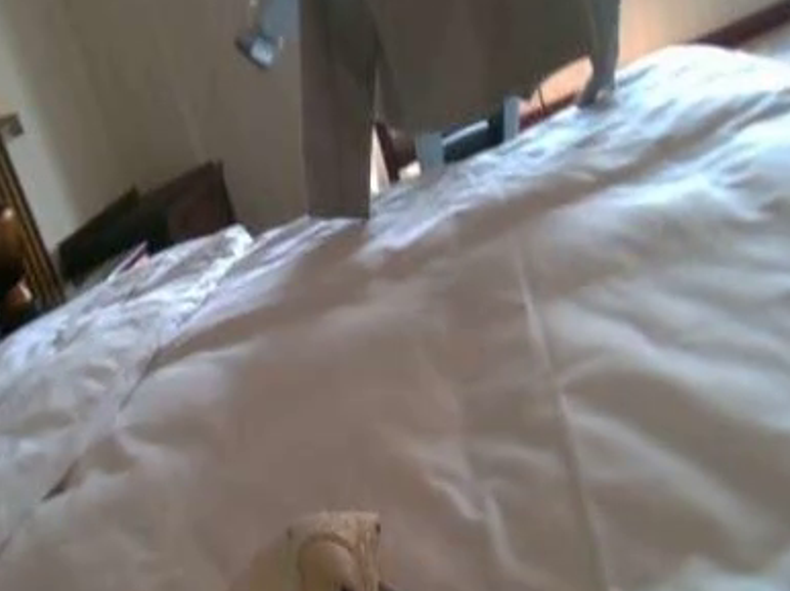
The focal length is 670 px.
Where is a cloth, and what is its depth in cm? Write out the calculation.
Location: (449, 1)
Endpoints: (301, 55), (617, 55)
Size in pixels = 617 − 301 = 316 px
Physical size ≈ 56.5 cm
Depth = focal length × physical size / size in pixels = 670 × 56.5 / 316 = 119.8 cm
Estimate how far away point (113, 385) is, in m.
1.025
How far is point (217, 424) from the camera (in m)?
0.797
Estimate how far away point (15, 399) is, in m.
1.020
